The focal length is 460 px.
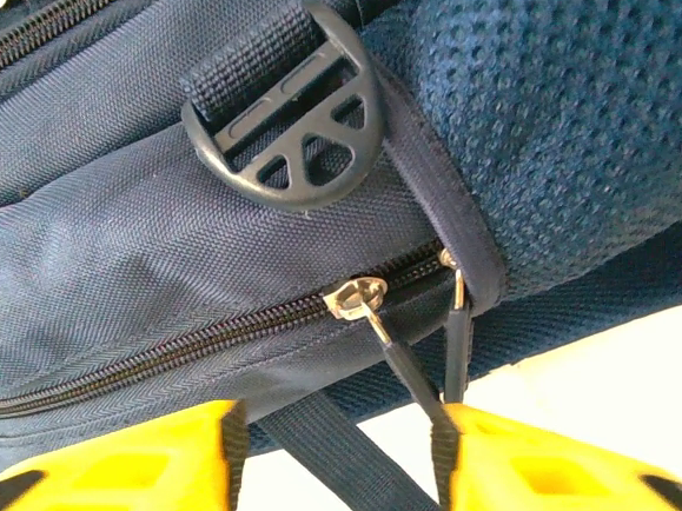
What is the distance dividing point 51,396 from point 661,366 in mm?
249

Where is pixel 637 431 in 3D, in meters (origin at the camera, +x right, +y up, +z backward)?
(0.134, -0.080, -0.209)

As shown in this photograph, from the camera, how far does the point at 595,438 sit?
8.60 inches

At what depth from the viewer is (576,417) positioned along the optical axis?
227mm

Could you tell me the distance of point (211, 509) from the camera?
0.226 ft

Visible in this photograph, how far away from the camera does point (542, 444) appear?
2.84 inches

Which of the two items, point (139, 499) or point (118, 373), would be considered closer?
point (139, 499)

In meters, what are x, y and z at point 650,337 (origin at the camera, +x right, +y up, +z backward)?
(0.148, -0.039, -0.221)

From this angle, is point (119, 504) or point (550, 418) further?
point (550, 418)

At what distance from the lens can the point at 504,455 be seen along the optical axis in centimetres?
6.9

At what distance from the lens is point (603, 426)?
0.22 metres

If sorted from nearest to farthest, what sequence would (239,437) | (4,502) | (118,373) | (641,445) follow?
1. (4,502)
2. (239,437)
3. (118,373)
4. (641,445)

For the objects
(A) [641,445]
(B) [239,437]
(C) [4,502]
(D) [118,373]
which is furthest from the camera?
(A) [641,445]

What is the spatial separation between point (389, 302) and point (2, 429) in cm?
13.4

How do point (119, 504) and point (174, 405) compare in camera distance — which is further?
point (174, 405)

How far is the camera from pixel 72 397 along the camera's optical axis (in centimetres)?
14.2

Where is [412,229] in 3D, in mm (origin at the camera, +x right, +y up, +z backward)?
(18, 7, -117)

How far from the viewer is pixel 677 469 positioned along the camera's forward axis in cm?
19.5

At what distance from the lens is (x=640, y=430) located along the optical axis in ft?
0.69

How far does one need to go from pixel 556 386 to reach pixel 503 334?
0.06 metres

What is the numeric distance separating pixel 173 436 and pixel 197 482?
0.01 metres

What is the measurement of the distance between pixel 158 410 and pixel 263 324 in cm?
4.3

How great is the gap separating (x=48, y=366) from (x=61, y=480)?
9.4cm
